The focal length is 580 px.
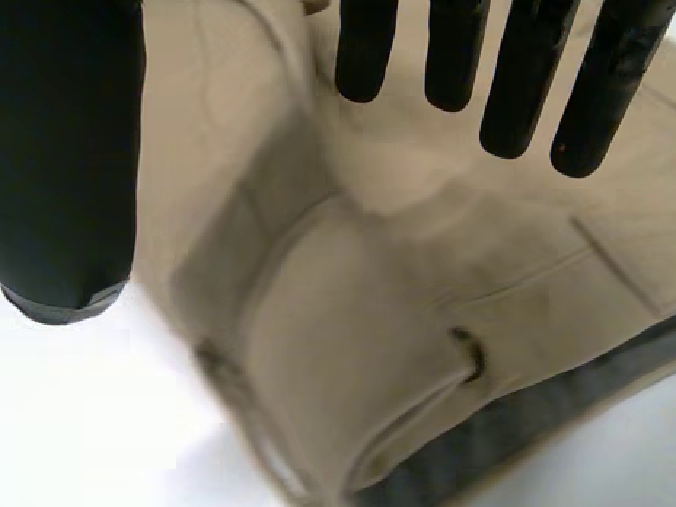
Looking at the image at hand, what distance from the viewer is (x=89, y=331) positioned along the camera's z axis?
8.37 inches

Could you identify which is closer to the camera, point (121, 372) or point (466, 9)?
point (466, 9)

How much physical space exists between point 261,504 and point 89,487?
0.174ft

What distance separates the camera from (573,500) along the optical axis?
0.181 m

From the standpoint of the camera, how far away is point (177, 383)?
201 mm

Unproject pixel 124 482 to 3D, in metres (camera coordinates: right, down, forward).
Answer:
(-0.066, 0.071, 0.179)

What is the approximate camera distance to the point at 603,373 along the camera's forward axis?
193 mm

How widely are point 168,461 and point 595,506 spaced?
13.7 centimetres

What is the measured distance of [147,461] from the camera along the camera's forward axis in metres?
0.183

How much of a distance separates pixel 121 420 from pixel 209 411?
0.028 metres

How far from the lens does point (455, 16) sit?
0.121 meters

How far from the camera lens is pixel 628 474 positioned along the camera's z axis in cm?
18.7

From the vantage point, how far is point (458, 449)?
0.178 m

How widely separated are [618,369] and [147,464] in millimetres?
160

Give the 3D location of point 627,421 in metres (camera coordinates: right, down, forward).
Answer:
(0.102, 0.059, 0.198)

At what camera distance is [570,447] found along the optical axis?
189 mm

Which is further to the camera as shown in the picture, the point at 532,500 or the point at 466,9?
the point at 532,500

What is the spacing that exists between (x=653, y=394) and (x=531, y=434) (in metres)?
0.056

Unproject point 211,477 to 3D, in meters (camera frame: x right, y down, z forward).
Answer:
(-0.039, 0.070, 0.181)
